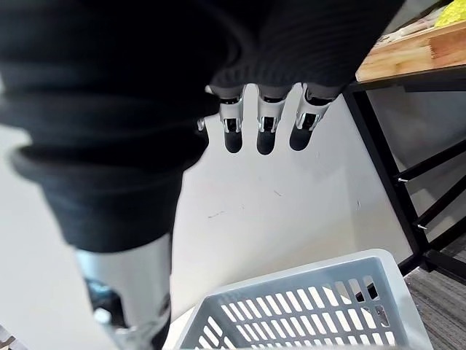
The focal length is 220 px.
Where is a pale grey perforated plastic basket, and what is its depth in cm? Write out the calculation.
Location: (350, 299)
Edges: (204, 299), (411, 299)
Apparent size = 411 - 204 = 207 px
True size ~ 28.7 cm
Distance from the camera = focal length * true size / apparent size = 220 * 28.7 / 207 = 30.5 cm
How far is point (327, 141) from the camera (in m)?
0.56
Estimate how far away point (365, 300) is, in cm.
27.5
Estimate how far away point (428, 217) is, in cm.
61.4
